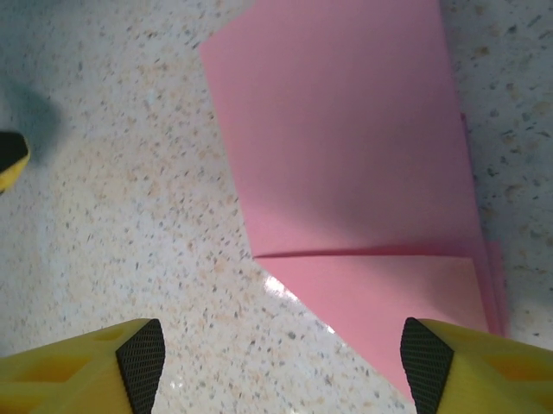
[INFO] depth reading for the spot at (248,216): 15.6 cm
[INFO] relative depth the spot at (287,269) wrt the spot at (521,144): 4.7 cm
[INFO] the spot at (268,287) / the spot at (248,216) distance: 3.4 cm
